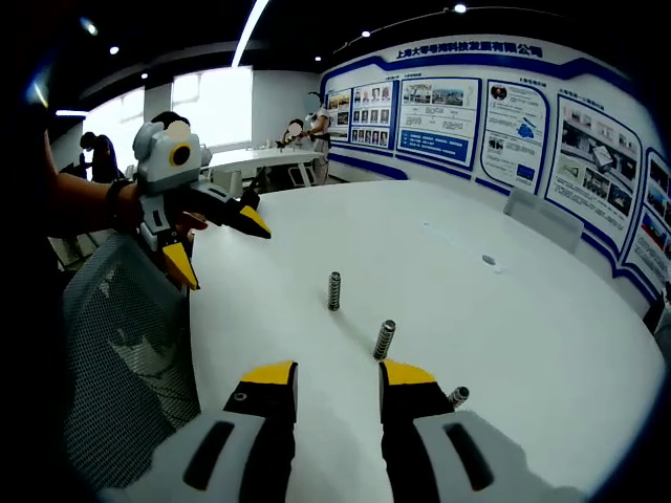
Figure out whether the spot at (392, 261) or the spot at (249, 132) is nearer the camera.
spot at (392, 261)
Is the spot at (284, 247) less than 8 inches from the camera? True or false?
False.
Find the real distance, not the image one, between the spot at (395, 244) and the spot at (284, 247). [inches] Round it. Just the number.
9
